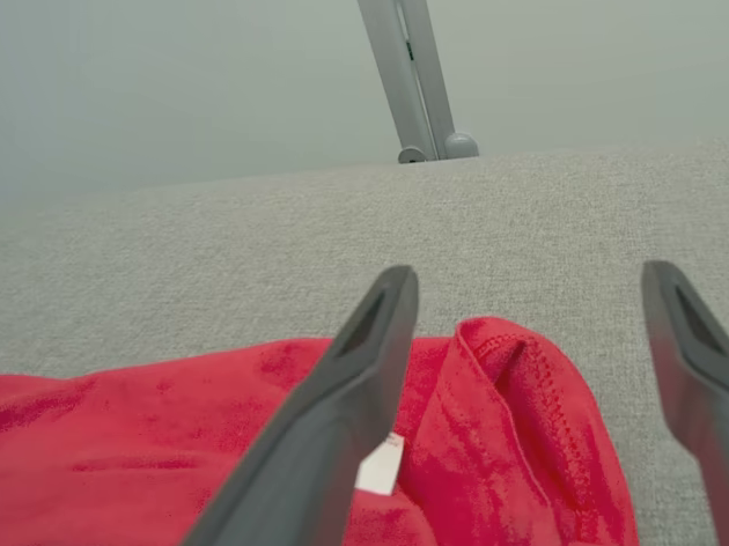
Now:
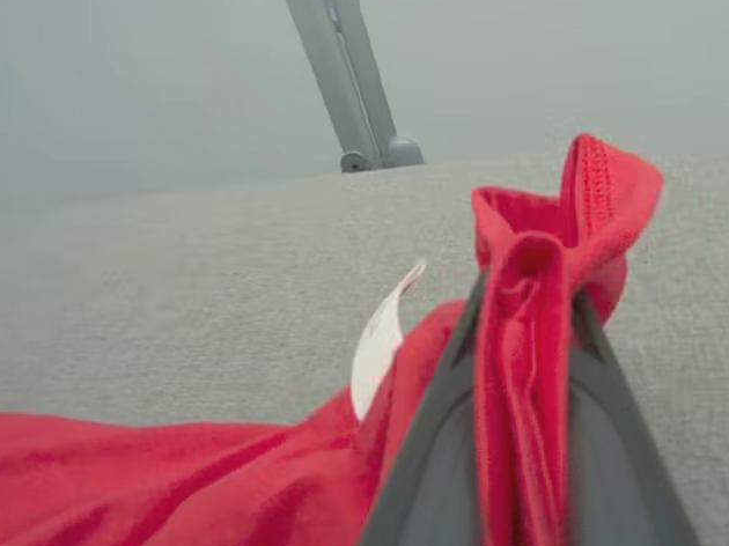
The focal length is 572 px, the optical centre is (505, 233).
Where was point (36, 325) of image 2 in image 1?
[133, 298]
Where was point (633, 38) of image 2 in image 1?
[700, 38]
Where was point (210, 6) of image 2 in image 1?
[279, 1]
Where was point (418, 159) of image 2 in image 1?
[474, 154]
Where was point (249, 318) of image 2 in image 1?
[351, 295]
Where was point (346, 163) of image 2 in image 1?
[403, 157]
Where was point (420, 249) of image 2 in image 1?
[517, 232]
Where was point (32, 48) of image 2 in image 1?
[105, 39]
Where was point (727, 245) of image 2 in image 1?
out of view
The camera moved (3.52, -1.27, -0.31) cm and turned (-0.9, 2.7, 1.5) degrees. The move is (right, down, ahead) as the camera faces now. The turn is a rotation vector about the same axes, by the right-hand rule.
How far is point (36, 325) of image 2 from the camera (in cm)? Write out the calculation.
Match in image 1: (133, 298)
Lens distortion: too large to triangulate
Depth by eye ≈ 27.9 cm
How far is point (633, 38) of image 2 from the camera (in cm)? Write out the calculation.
Match in image 1: (700, 38)
Lens distortion: small
Corrected for the turn = (700, 38) rotated by (0.9, -2.7, -1.5) degrees = (666, 26)
Shift in x = 666 − 633 = 33 px
Pixels from centre = 666 − 505 = 161 px
Depth = (focal length × move right − pixels from centre × move ahead) / shift = (572 × 3.52 − 161 × (-0.31)) / 33 = (2013.44 − (-49.91)) / 33 = 2063.35 / 33 = 62.5 cm
